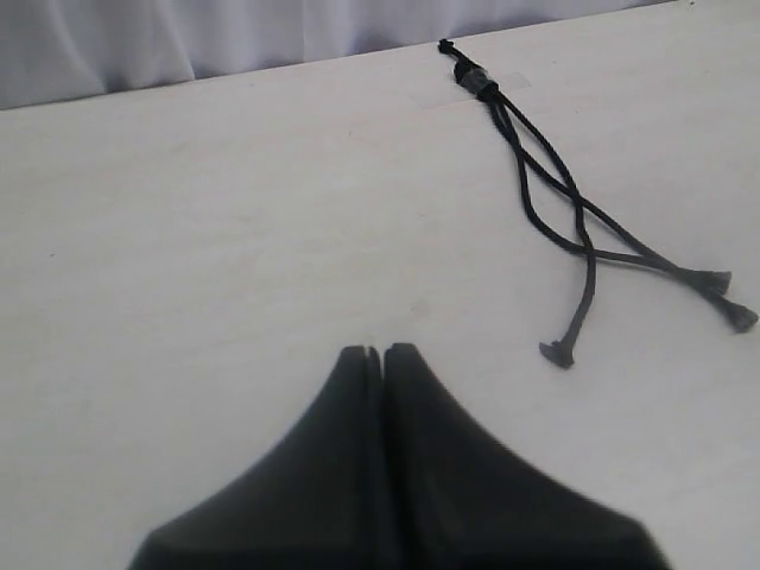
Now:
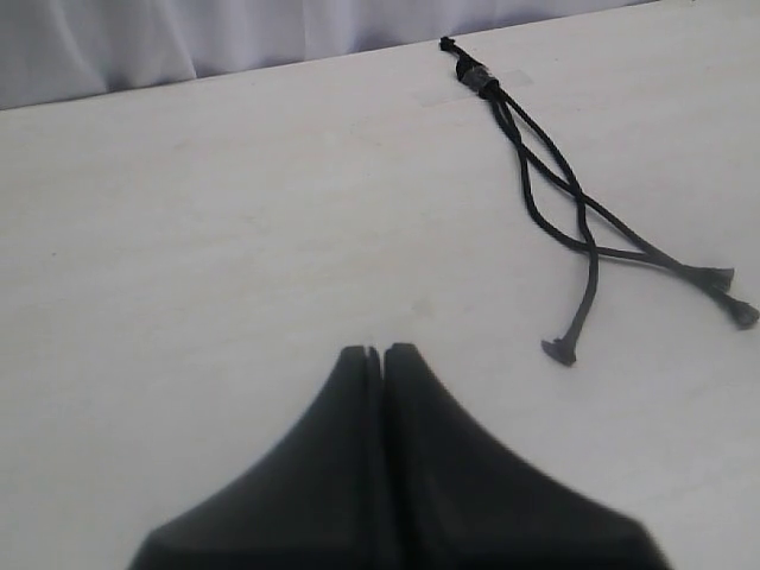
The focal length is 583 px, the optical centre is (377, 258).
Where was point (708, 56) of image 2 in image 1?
[705, 59]
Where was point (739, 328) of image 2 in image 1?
[736, 331]
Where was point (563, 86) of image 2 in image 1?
[561, 88]
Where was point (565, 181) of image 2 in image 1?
[563, 184]
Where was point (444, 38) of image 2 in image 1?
[443, 40]
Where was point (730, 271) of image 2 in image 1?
[727, 274]
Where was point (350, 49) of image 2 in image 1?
[350, 50]
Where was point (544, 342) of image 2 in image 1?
[542, 345]
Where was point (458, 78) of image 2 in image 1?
[457, 81]
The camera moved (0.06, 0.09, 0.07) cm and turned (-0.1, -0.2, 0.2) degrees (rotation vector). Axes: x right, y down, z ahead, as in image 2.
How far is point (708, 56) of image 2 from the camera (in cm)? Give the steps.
In image 1: (705, 59)
Lens distortion: small
Corrected for the turn = (705, 59) rotated by (0.1, 0.2, -0.2) degrees = (707, 56)
Parallax in x = 707 − 708 = -1 px, too small to triangulate
Depth by eye ≈ 69.8 cm
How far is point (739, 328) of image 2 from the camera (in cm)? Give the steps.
In image 1: (736, 331)
Lens distortion: small
Corrected for the turn = (736, 331) rotated by (0.1, 0.2, -0.2) degrees = (739, 329)
Parallax in y = 329 − 328 = 1 px, too small to triangulate
Depth by eye ≈ 44.9 cm
